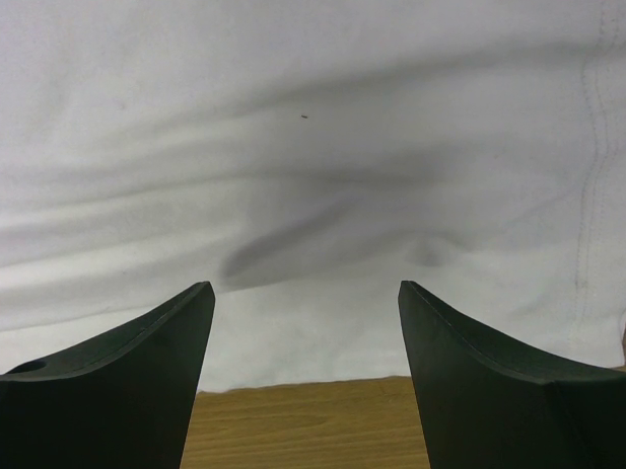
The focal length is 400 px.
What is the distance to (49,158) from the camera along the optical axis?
0.509 feet

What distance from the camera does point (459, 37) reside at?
0.391 feet

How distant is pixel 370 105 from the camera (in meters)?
0.13

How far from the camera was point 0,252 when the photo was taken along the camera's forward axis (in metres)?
0.18

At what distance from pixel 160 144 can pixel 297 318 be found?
0.10 m

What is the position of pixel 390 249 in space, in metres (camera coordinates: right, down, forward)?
(0.032, 0.006, 0.162)

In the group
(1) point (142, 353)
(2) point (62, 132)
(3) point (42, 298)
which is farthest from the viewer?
(3) point (42, 298)

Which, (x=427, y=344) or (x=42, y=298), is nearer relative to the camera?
(x=427, y=344)

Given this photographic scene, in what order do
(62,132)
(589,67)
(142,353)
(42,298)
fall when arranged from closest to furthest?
1. (142,353)
2. (589,67)
3. (62,132)
4. (42,298)

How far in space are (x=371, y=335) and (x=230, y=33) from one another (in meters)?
0.14

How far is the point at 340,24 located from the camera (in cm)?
12.1

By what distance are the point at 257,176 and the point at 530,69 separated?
98 mm

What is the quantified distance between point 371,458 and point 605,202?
0.642ft

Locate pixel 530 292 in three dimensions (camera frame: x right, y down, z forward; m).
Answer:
(0.092, 0.025, 0.166)

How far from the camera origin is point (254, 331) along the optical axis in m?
0.20

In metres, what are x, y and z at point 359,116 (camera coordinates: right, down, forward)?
(0.016, -0.040, 0.135)

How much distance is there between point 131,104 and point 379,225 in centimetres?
10.1

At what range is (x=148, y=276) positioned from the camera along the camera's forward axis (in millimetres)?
182

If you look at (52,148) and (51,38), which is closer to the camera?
(51,38)

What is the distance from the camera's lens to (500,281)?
165 mm

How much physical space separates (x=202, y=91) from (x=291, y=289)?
8.9 centimetres

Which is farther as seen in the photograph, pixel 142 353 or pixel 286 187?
pixel 286 187

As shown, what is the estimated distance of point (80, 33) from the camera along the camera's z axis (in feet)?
0.43
